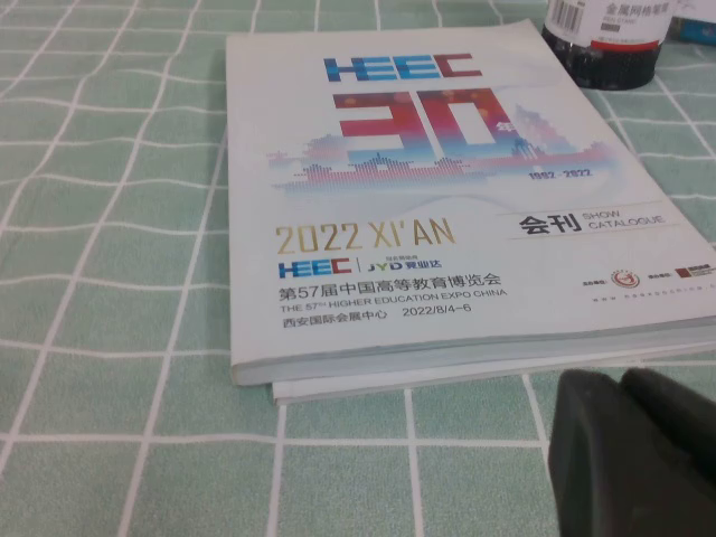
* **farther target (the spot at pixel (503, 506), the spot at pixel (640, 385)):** the spot at pixel (503, 506)
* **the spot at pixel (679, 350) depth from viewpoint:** 29.1 cm
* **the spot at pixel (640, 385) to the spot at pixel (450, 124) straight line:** 31.3 cm
